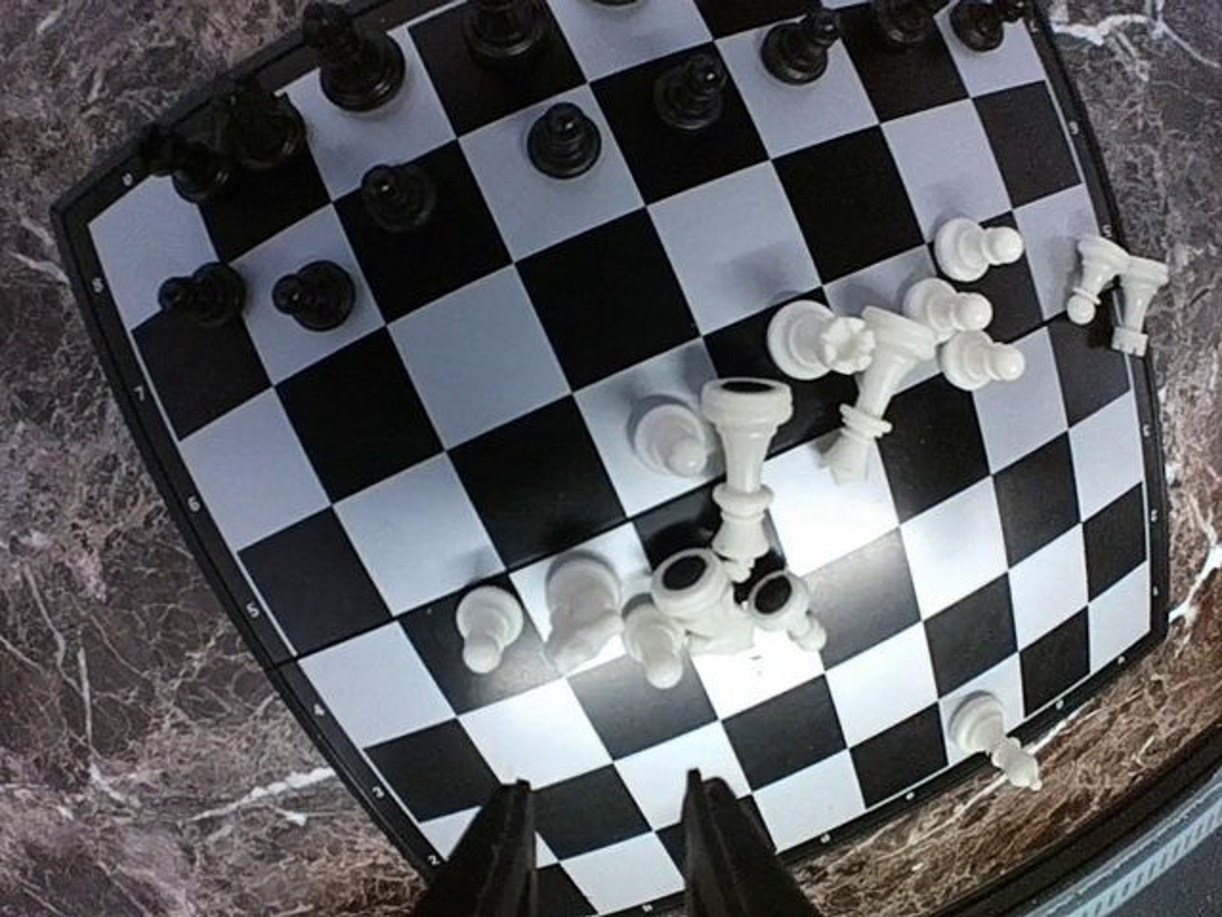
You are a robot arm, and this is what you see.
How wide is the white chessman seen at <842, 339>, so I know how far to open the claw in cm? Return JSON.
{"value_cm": 1.6}
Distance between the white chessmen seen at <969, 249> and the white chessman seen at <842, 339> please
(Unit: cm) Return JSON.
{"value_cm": 5.2}
